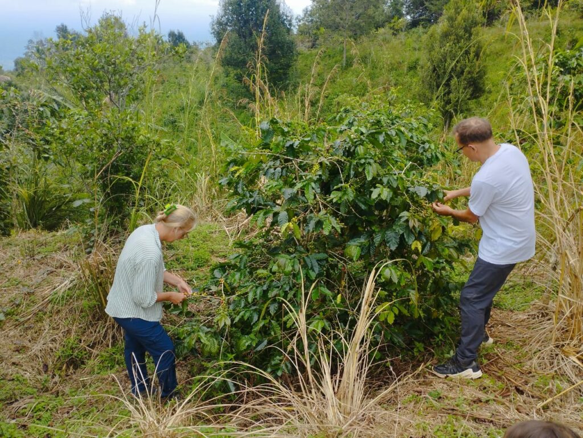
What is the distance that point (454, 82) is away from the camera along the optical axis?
28.6 ft

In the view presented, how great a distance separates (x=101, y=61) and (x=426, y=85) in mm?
7147

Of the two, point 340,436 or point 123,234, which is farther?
point 123,234

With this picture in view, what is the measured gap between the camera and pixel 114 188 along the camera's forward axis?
4.47m

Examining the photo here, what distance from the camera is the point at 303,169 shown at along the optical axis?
2.92 m

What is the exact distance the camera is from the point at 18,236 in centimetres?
517

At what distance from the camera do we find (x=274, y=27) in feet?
39.4

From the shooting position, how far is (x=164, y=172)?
16.8 ft

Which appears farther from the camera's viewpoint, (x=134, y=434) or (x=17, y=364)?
(x=17, y=364)

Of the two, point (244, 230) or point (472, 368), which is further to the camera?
point (244, 230)

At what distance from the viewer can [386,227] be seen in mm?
2857

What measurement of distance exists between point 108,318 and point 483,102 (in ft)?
33.2

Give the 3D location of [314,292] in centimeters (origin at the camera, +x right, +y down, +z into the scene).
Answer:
(14, 45, 270)

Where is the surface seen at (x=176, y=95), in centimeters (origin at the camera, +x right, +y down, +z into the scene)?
(-262, -280, 1012)

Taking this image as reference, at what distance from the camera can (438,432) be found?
92.2 inches

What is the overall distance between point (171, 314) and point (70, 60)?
2.77m

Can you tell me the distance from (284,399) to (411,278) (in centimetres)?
115

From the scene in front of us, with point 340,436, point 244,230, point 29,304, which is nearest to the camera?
point 340,436

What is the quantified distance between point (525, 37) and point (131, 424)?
12.3 ft

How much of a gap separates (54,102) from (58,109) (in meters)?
0.36

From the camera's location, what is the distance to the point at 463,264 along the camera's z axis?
293 cm

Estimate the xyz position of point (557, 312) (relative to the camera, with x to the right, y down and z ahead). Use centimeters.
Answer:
(172, 61, 289)

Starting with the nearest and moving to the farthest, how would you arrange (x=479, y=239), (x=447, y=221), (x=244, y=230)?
(x=447, y=221) → (x=479, y=239) → (x=244, y=230)
